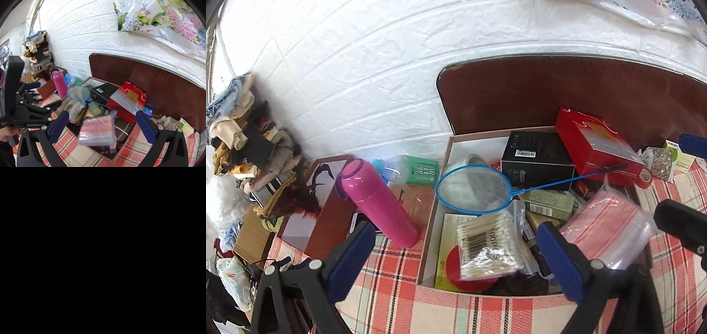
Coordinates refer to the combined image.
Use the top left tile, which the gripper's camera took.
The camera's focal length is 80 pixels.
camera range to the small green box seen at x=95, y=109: 24.3 centimetres
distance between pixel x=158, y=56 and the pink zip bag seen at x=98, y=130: 27.5 centimetres
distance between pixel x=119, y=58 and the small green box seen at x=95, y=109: 19.2 centimetres
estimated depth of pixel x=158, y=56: 19.0 centimetres
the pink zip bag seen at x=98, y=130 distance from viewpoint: 17.2 centimetres
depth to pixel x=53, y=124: 6.9 centimetres
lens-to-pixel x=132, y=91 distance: 25.3 centimetres
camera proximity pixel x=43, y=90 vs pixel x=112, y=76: Pixel x=112, y=76
